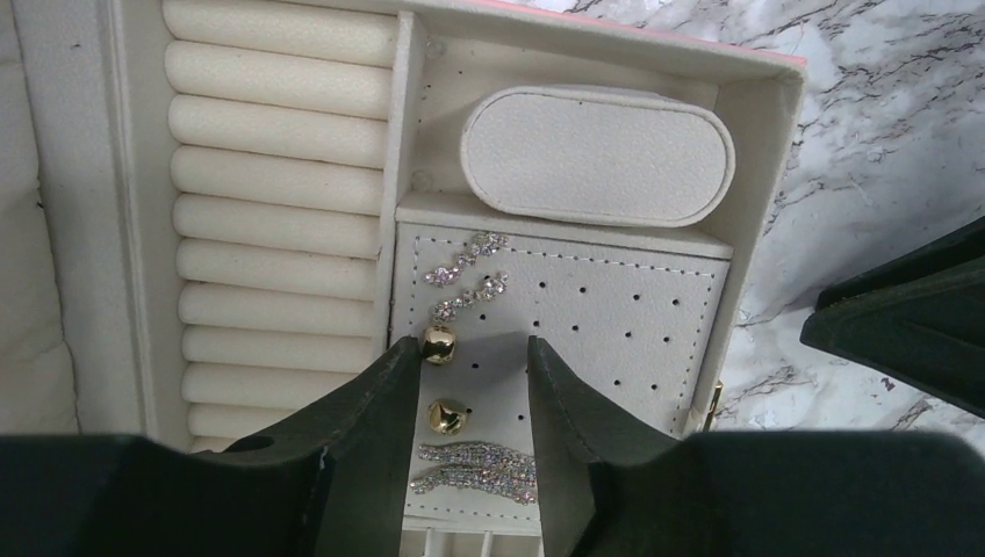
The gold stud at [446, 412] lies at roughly 0.158 metres from the camera.
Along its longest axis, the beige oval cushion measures 0.071 metres.
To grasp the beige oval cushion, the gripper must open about 0.034 metres.
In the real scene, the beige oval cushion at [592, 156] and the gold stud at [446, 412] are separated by 0.089 metres, point to point.
